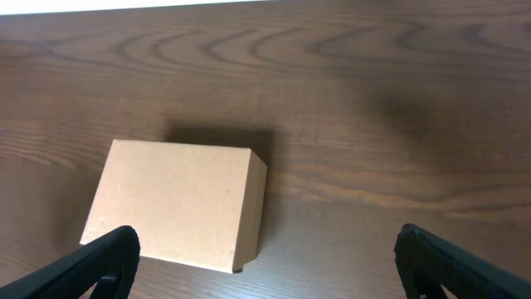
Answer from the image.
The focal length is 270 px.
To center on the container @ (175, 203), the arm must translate left.
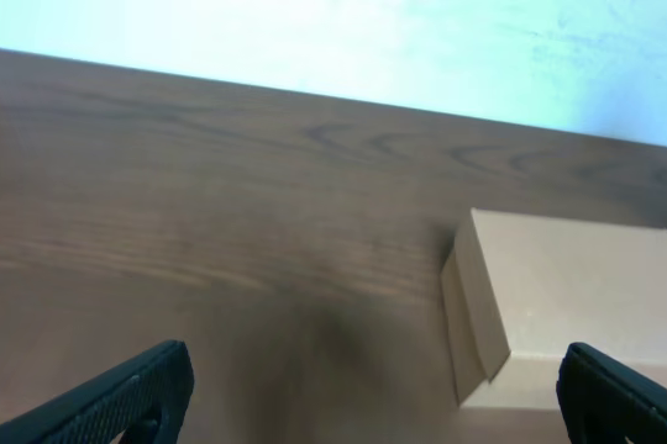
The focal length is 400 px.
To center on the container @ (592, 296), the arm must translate right.
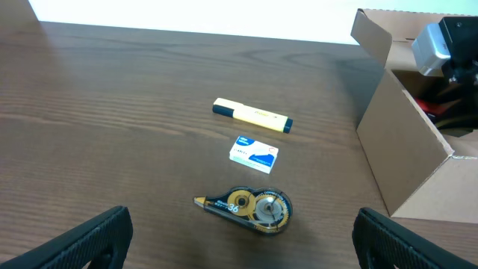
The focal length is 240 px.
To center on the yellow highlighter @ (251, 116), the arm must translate right.
